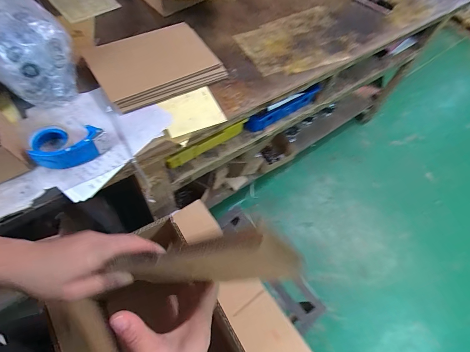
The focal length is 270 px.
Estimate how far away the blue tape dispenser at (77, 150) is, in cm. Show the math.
Edges: (26, 151), (111, 146)
Real size ≈ 20.0 cm
Size in the image = sqrt((111 - 26)^2 + (151 - 146)^2) = 85 px
Distance = focal length * real size / size in the image = 270 * 20.0 / 85 = 63.5 cm
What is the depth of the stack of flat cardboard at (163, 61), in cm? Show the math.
Edges: (99, 84), (209, 49)
Real size ≈ 34.5 cm
Size in the image = sqrt((209 - 99)^2 + (84 - 49)^2) = 115 px
Distance = focal length * real size / size in the image = 270 * 34.5 / 115 = 81.0 cm
